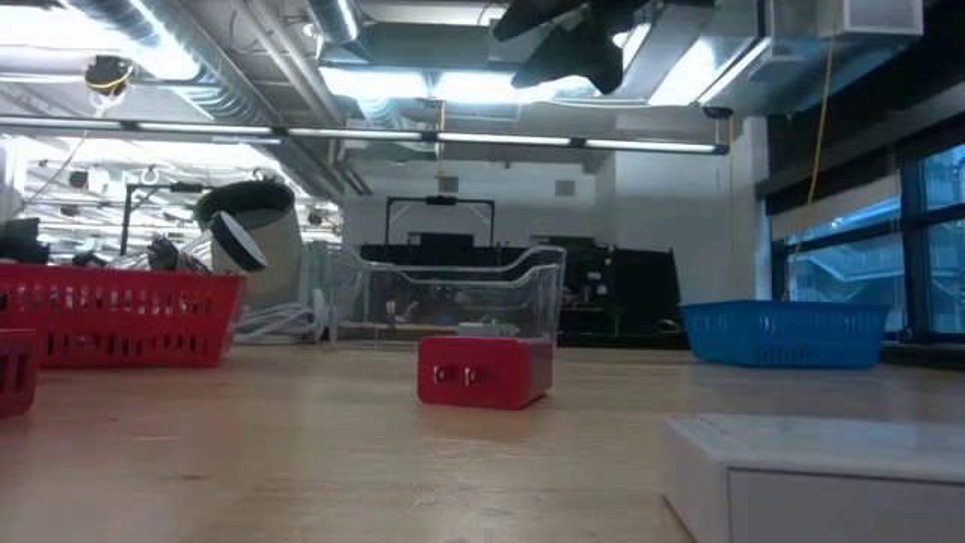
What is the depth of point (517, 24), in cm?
35.8
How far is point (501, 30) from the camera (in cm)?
36.4
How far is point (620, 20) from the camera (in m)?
0.395
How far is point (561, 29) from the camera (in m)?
0.438
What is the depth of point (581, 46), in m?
0.432
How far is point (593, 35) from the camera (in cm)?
42.4
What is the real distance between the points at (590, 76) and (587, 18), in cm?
4.5
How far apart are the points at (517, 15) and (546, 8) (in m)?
0.022
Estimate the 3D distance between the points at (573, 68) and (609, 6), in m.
0.054
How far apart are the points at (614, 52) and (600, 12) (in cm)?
5.1
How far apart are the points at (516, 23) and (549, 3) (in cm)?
2.7
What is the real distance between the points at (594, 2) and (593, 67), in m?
0.049
